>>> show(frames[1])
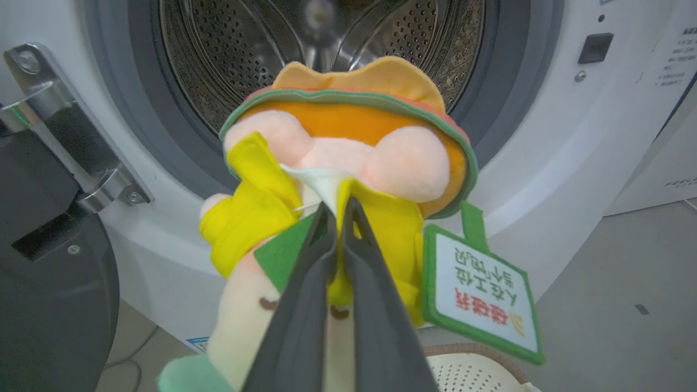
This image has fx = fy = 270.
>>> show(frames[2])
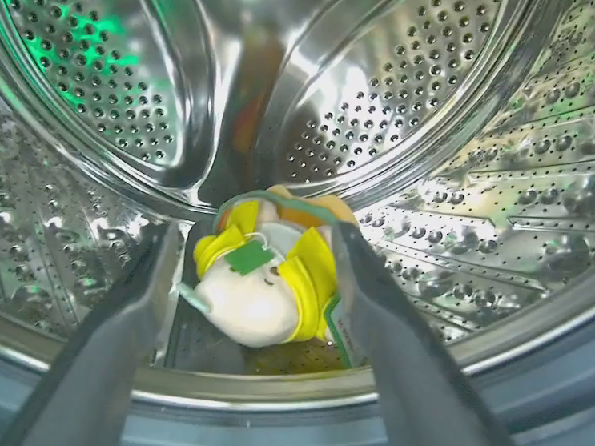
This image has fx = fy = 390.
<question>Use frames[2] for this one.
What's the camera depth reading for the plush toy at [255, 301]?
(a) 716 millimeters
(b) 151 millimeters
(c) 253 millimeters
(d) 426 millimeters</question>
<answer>(c)</answer>
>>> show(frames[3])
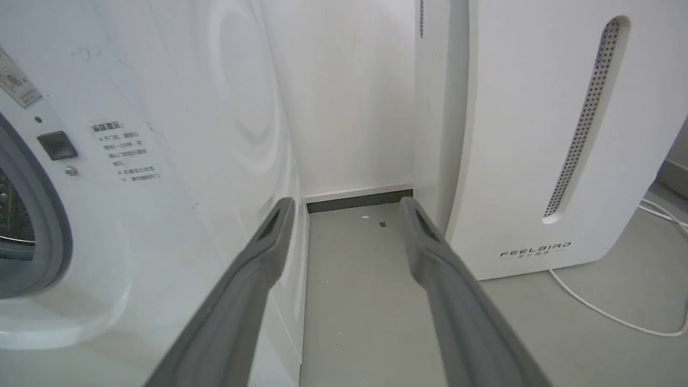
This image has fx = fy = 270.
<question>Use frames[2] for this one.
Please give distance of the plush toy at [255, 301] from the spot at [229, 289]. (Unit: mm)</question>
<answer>19 millimeters</answer>
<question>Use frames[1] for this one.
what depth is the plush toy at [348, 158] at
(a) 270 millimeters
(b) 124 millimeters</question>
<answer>(b)</answer>
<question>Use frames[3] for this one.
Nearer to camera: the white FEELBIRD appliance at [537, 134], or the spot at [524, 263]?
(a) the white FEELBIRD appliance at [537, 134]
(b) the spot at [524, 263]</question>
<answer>(a)</answer>
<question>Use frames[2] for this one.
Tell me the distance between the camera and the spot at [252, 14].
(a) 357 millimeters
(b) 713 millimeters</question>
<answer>(a)</answer>
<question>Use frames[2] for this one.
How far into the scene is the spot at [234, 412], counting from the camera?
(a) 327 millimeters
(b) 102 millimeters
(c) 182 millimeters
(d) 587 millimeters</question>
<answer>(c)</answer>
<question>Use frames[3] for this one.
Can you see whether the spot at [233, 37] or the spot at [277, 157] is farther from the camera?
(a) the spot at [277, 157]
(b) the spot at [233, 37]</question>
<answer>(a)</answer>
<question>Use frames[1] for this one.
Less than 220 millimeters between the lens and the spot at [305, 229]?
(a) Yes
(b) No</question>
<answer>(a)</answer>
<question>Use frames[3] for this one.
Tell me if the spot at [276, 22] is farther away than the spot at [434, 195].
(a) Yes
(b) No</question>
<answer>(a)</answer>
